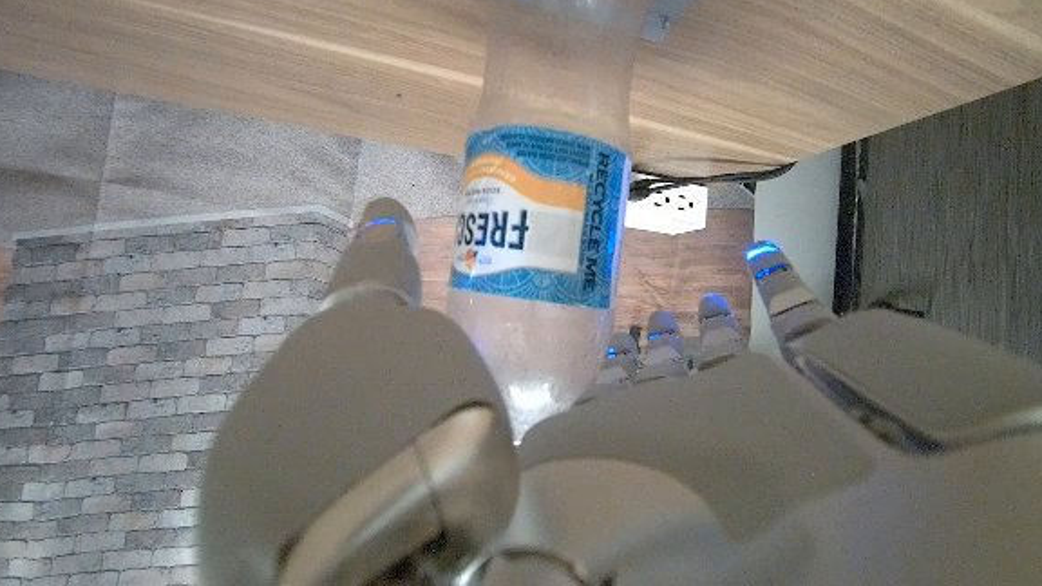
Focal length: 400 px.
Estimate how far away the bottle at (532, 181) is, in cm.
13.9
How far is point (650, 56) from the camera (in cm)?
24.4
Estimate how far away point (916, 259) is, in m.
1.23
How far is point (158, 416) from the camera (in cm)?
41.3
